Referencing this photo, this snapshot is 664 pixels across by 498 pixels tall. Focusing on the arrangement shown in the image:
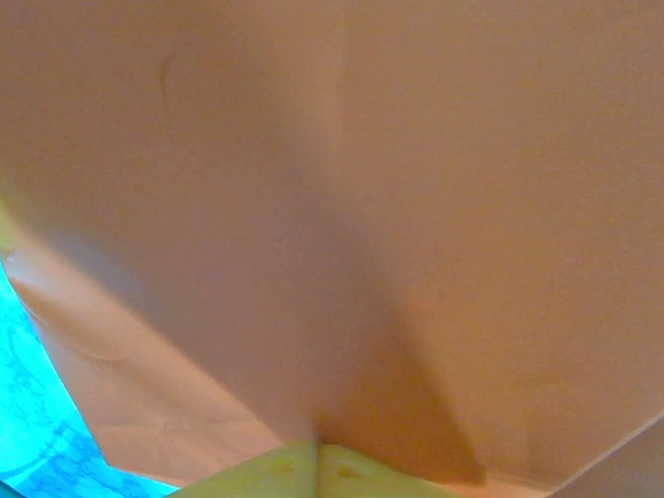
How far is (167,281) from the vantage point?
3.71 inches

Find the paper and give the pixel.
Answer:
[328,190]

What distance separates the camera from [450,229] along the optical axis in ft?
0.211

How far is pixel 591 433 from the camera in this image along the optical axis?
0.071m

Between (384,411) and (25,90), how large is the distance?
8.8cm

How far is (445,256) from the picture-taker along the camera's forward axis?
0.219ft

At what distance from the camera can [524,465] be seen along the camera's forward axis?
7.8cm

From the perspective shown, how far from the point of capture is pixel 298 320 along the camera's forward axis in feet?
0.272

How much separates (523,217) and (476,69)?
17 mm

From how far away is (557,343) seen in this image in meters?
0.067

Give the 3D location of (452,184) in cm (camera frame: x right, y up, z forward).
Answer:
(1.4, 0.7, 6.1)

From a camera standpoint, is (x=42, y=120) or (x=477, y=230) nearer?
(x=477, y=230)

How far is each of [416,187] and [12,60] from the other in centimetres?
8.0

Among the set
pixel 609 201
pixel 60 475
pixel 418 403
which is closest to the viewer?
pixel 609 201

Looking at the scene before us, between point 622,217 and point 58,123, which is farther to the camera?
point 58,123

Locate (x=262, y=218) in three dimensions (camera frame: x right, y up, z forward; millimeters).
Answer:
(-11, 4, 78)

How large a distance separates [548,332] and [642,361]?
0.011 metres

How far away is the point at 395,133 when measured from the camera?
62 mm
